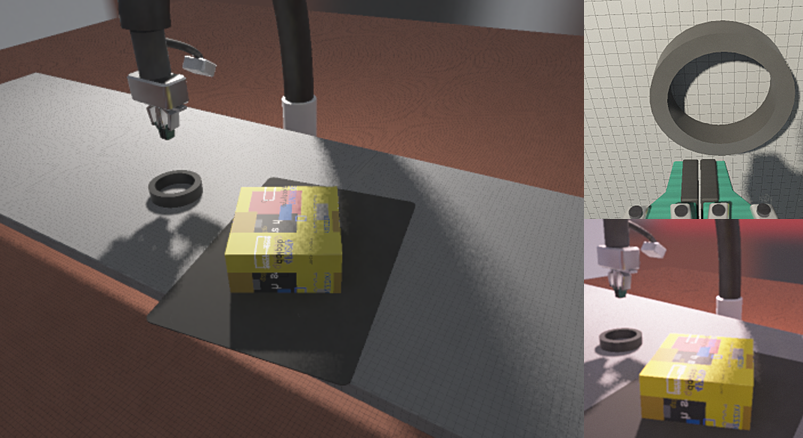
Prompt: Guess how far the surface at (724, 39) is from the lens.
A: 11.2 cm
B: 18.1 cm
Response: B: 18.1 cm

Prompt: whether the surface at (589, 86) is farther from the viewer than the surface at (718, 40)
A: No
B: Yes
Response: B: Yes

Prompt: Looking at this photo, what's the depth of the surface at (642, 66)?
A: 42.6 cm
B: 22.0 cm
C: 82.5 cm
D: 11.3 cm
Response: B: 22.0 cm

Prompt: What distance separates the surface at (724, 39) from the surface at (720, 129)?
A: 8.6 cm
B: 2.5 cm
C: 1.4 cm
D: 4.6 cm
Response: A: 8.6 cm

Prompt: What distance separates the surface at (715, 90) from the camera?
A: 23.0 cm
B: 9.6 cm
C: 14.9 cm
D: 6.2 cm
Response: A: 23.0 cm

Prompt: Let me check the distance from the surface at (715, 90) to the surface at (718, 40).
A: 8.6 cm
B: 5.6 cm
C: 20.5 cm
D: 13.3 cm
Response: B: 5.6 cm

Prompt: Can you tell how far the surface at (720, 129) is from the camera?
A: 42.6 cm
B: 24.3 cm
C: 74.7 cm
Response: B: 24.3 cm

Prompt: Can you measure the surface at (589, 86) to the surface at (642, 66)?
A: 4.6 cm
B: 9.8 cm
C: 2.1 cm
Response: A: 4.6 cm

